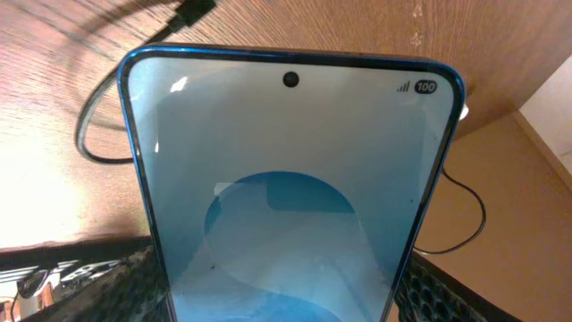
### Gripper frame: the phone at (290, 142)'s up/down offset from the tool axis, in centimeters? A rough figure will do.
Up 4 centimeters.

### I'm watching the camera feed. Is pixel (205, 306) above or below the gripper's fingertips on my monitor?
Below.

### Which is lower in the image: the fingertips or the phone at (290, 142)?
The fingertips.

